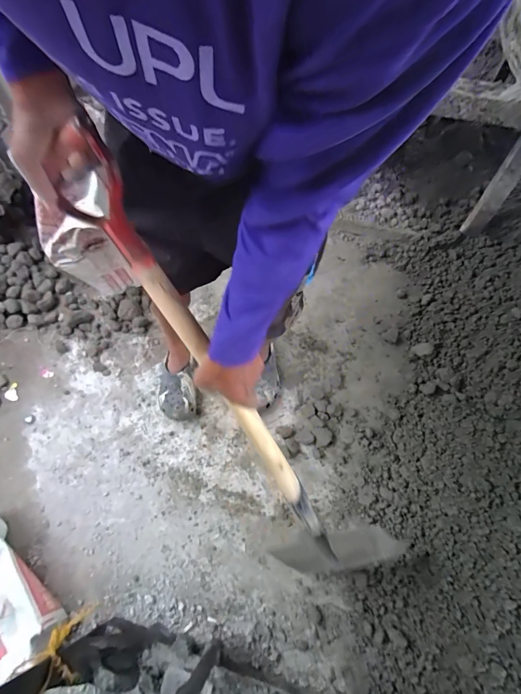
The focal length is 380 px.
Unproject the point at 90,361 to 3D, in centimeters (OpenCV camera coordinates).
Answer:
(-55.9, 4.7, 125.9)

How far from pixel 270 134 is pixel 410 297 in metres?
1.16

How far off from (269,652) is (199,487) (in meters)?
0.43

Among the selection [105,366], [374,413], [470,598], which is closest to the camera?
[470,598]

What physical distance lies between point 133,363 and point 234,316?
0.88m

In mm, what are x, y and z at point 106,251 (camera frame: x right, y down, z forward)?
(-506, -314, 1253)

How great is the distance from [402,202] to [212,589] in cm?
141.3

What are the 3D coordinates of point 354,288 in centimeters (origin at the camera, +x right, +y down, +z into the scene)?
(32.8, -20.3, 132.8)

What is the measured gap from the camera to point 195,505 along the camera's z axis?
1.06m

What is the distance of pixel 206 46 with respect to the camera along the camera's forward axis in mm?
182

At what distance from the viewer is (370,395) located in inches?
45.52

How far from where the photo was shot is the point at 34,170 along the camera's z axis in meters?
0.46

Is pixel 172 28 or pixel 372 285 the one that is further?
pixel 372 285

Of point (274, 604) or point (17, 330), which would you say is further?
point (17, 330)

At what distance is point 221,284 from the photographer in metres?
1.35

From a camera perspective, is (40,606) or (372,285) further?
(372,285)

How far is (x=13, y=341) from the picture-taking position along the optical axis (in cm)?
131.1

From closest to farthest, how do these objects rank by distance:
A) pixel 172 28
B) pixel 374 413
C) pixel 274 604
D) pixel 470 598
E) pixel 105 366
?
pixel 172 28, pixel 470 598, pixel 274 604, pixel 374 413, pixel 105 366

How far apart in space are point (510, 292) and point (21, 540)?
1.54m

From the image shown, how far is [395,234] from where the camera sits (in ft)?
4.54

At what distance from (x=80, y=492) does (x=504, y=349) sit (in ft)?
4.14

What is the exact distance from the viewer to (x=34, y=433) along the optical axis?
1167 mm

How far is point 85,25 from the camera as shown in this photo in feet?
0.62
